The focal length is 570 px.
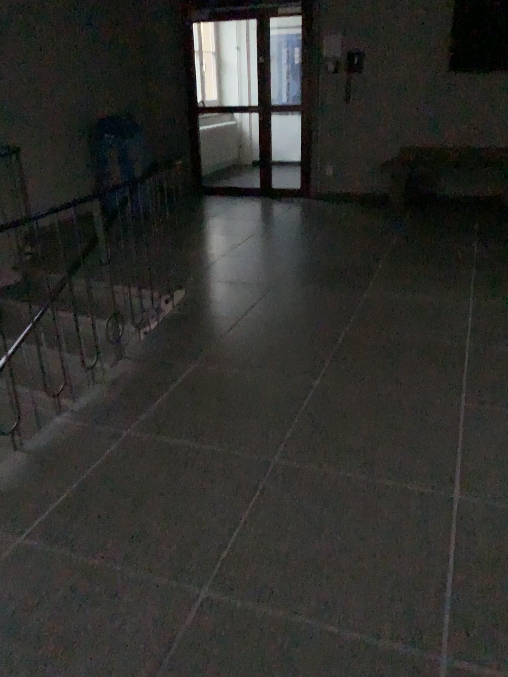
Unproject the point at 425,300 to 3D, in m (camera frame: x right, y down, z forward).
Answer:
(1.16, -0.26, 3.84)

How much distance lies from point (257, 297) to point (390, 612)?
261 centimetres

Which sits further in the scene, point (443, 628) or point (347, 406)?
point (347, 406)

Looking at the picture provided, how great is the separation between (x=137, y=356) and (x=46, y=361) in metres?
0.89

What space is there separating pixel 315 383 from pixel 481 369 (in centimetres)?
87

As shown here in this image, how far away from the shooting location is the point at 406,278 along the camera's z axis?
4233 mm

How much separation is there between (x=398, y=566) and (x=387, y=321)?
1.98 metres

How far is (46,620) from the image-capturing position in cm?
164

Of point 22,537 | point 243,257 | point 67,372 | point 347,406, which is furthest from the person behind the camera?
point 243,257

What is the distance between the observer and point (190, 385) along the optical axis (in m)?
2.86

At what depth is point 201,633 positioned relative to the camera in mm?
1586

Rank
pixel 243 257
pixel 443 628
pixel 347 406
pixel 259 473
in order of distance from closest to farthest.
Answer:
pixel 443 628
pixel 259 473
pixel 347 406
pixel 243 257

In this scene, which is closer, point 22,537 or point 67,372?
point 22,537

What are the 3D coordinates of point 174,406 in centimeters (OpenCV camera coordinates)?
(-38, 32, 269)

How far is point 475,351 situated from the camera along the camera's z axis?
10.3ft

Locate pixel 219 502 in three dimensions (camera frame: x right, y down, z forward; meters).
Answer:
(-0.12, 0.60, 2.07)

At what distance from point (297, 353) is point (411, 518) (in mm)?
1348

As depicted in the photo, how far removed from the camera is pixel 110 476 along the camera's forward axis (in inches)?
88.1

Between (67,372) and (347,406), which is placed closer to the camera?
(347,406)

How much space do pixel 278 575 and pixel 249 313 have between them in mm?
2149

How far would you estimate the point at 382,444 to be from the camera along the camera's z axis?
2.36 metres

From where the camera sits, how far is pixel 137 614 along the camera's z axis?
1.65 metres

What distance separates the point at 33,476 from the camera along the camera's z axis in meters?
2.26
